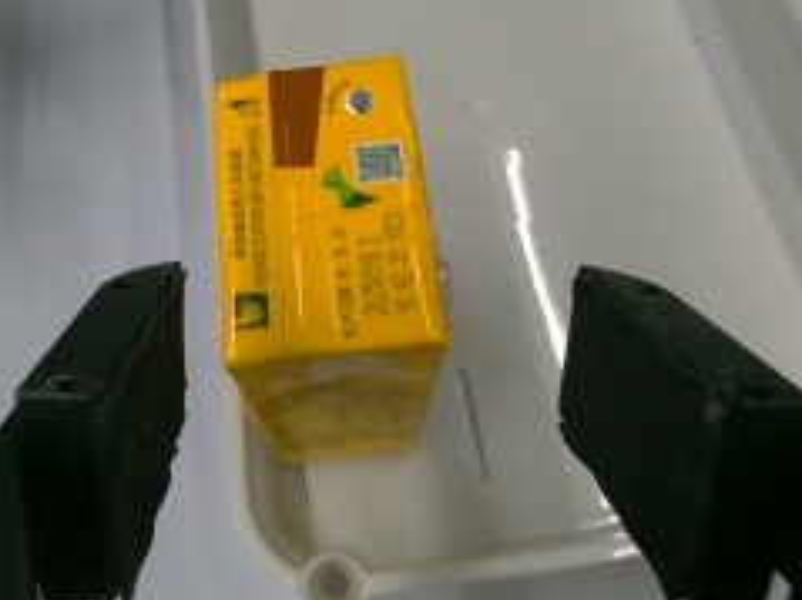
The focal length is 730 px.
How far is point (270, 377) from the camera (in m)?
0.136
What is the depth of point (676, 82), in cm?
26.9
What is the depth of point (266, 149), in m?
0.145
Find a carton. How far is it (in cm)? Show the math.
Position in the image: (327, 256)
Edges: (220, 273), (433, 250)
Size in pixels = √((433 - 220)² + (273 - 250)²) = 214 px
Physical size ≈ 3.9 cm
Distance = focal length · physical size / size in pixels = 730 · 3.9 / 214 = 13.3 cm
